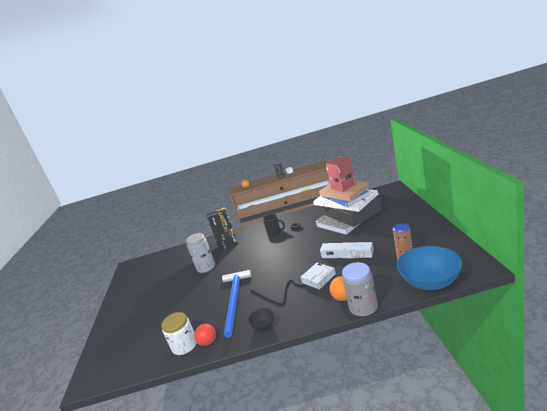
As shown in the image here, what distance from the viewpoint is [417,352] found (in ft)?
6.67

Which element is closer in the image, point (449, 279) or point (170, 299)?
point (449, 279)

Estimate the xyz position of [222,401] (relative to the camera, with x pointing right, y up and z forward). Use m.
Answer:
(-0.257, -0.988, 2.057)

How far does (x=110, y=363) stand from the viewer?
1.32 m

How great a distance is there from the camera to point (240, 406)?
200.5 centimetres

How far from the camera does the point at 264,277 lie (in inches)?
60.42

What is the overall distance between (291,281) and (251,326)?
262 mm

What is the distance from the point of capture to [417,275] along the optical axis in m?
1.32

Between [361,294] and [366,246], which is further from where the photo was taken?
[366,246]

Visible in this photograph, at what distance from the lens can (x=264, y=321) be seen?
4.290 ft

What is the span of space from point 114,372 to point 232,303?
425 mm

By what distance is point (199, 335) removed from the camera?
125.2 cm

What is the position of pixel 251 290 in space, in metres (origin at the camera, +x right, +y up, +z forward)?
(-0.078, -0.307, 1.470)

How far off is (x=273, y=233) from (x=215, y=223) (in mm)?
259

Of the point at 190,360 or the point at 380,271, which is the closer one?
the point at 190,360

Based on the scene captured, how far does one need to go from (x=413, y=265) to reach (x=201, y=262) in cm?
80.5

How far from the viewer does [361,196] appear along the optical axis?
5.490 feet
